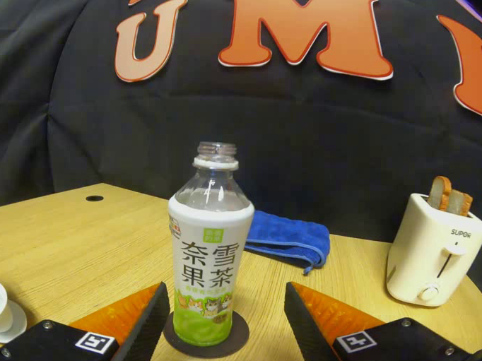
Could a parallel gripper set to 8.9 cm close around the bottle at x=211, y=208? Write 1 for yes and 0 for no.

1

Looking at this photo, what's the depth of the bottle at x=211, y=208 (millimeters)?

That's 112 mm.

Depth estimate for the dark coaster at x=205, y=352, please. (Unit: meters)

It's roughly 0.134 m from the lens.

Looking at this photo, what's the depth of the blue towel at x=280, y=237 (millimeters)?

Close to 297 mm.

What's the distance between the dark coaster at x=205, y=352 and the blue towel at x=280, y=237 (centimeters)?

They're about 20.2 cm apart.

